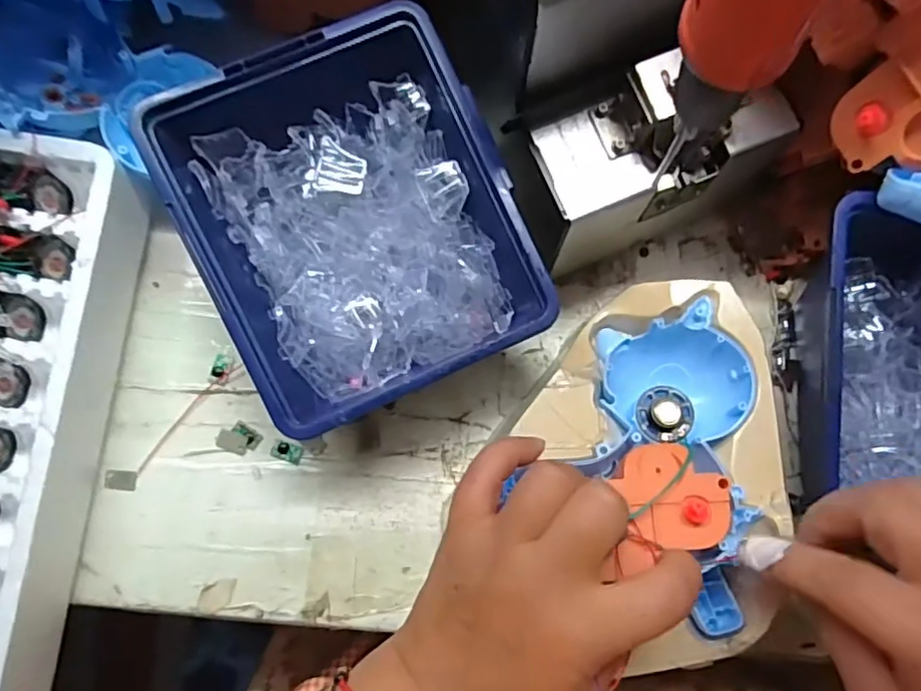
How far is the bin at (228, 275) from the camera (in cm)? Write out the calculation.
Edges: (273, 46), (435, 382)
Real span: about 18.7 cm
Span in pixels = sqrt((435 - 273)^2 + (382 - 46)^2) = 373 px
Focal length: about 600 px
Depth = focal length * real span / span in pixels = 600 * 18.7 / 373 = 30.1 cm
